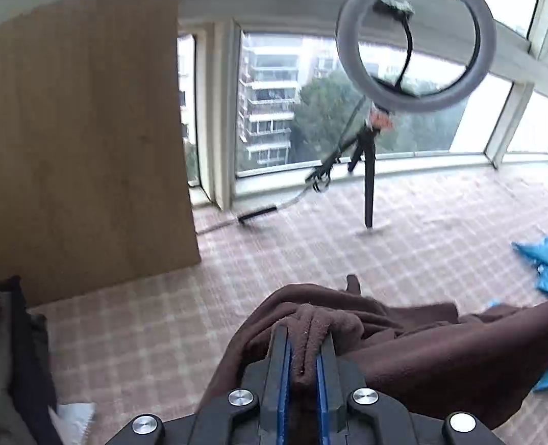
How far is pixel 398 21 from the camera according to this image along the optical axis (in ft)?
1.29

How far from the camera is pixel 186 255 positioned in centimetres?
43.9

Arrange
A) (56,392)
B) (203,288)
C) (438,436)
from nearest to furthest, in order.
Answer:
(438,436) → (56,392) → (203,288)

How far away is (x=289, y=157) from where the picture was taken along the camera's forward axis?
0.62m

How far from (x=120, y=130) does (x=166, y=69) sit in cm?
8.3

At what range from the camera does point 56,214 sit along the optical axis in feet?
1.06

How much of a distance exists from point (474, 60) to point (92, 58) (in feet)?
1.81

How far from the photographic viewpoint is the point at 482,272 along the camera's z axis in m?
0.48

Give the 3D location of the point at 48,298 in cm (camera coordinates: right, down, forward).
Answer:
(-33.4, 10.0, 36.4)

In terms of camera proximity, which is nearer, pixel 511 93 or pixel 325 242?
pixel 325 242

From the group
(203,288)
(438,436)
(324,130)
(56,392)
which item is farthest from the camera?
(324,130)

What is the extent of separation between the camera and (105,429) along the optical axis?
26.3cm

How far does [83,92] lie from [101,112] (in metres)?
0.03

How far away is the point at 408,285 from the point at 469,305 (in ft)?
0.37

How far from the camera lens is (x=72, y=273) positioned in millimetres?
367

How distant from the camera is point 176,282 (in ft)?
1.42

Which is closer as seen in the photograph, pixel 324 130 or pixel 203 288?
pixel 203 288

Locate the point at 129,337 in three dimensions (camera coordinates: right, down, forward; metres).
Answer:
(-0.192, 0.144, 0.359)

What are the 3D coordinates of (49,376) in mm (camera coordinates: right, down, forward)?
(-277, 172, 272)

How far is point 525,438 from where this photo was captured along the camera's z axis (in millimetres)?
250

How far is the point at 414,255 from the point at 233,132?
363mm

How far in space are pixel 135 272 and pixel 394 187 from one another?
0.55 metres

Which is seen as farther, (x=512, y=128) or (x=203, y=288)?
(x=512, y=128)
